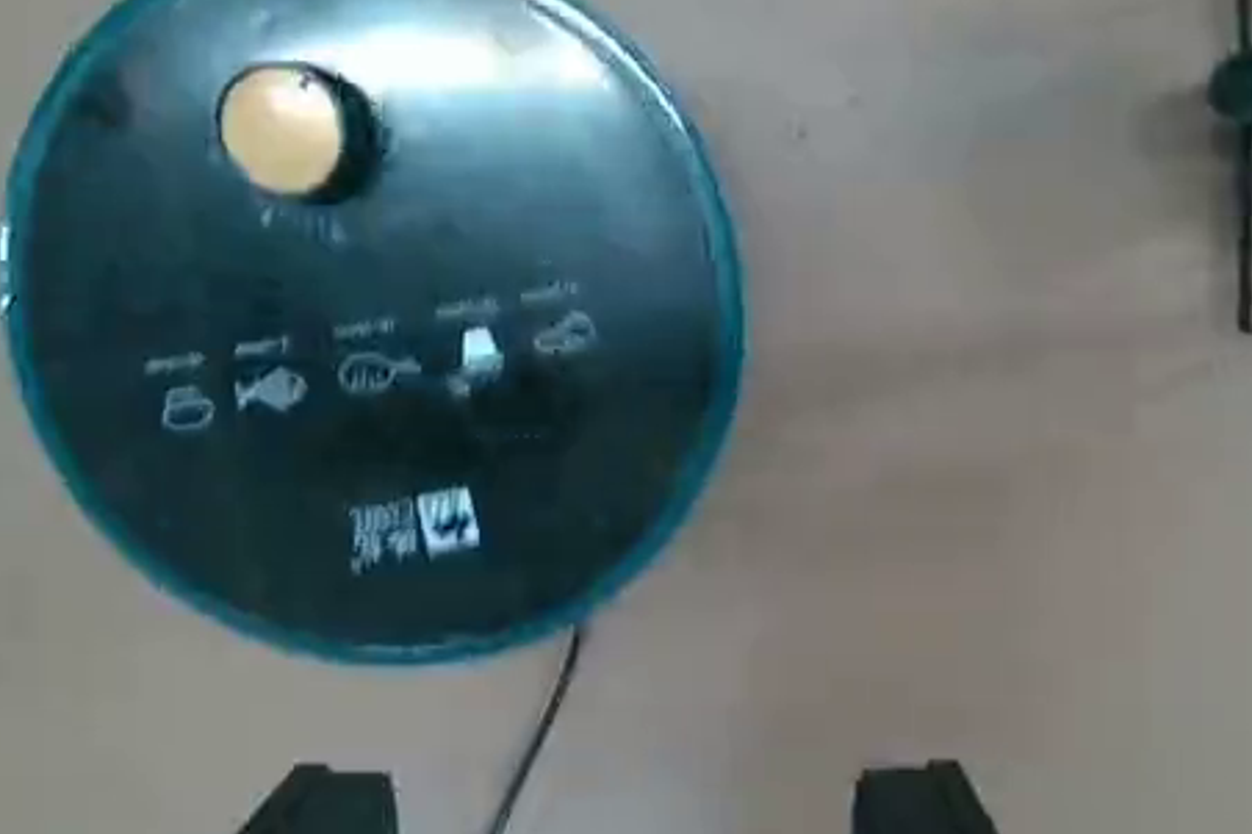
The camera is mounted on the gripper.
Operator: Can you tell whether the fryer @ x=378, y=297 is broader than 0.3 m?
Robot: No.
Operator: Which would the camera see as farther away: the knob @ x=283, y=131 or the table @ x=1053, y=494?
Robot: table
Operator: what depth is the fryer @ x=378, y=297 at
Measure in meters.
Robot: 0.297
